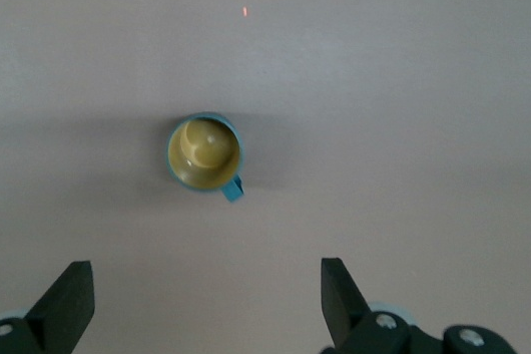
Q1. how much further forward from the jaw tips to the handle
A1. 12.6 inches.

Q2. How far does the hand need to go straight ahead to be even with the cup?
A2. 13.3 inches.

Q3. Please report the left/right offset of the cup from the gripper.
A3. 0.9 inches left.

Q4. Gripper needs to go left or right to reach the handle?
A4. Right.

